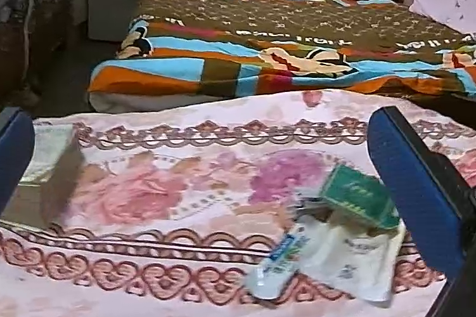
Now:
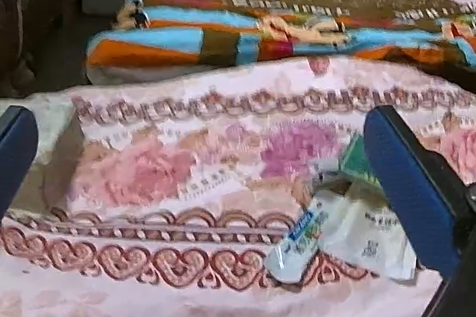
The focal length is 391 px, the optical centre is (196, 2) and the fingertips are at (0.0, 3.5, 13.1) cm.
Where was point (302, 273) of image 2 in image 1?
[280, 291]
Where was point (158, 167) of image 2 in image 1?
[152, 190]
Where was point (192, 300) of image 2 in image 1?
[176, 311]
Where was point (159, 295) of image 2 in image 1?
[145, 306]
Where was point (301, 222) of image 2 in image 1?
[282, 245]
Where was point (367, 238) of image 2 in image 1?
[345, 262]
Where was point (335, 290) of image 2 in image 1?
[310, 309]
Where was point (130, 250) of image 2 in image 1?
[120, 264]
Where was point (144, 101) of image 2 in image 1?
[142, 128]
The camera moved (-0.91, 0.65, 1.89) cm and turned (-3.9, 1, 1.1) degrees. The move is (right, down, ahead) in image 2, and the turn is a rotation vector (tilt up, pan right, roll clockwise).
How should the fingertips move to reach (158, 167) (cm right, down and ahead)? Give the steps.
Match in image 1: (152, 190)
Lens distortion: too large to triangulate
Depth by eye ≈ 27.6 cm
Right of the camera ≈ -2.8 cm
Down from the camera ≈ 12.4 cm
From the fingertips = (right, down, depth) − fingertips = (-2.8, 12.4, 27.6) − (0.0, 3.5, 13.1) = (-2.8, 8.9, 14.5) cm
Would closing now pinch that exact spot? no
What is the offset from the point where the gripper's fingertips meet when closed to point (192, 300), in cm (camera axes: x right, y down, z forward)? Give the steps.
Match in image 1: (176, 311)
Lens distortion: too large to triangulate
Depth by eye ≈ 15.6 cm
Right of the camera ≈ -0.2 cm
Down from the camera ≈ 15.1 cm
From the fingertips = (right, down, depth) − fingertips = (-0.2, 15.1, 15.6) − (0.0, 3.5, 13.1) = (-0.2, 11.6, 2.5) cm
Would closing now pinch that exact spot? no
